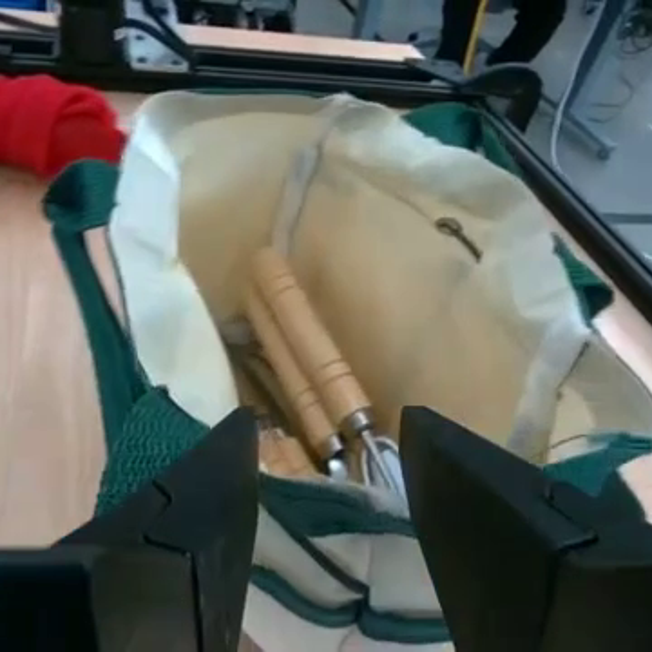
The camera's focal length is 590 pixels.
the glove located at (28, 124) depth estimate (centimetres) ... 37.0
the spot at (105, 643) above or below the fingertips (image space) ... below
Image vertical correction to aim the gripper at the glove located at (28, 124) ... up
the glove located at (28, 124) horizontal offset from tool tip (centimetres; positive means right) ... -16.7
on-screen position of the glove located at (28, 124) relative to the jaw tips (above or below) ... above
